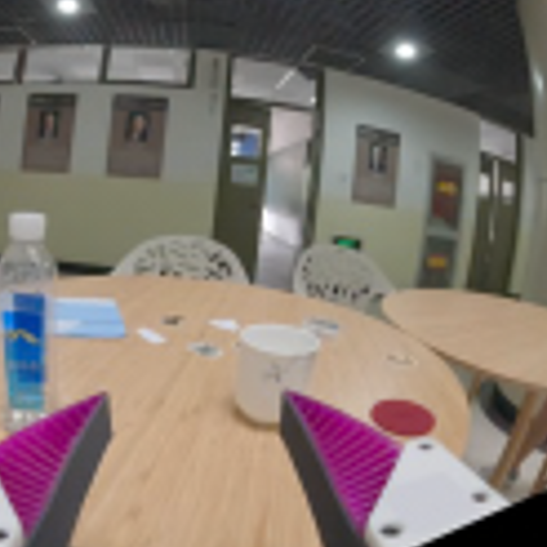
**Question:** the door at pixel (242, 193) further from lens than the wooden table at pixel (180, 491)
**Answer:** yes

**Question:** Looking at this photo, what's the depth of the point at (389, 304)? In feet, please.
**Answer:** 3.7 ft

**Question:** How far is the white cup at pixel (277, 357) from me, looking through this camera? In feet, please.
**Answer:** 1.3 ft

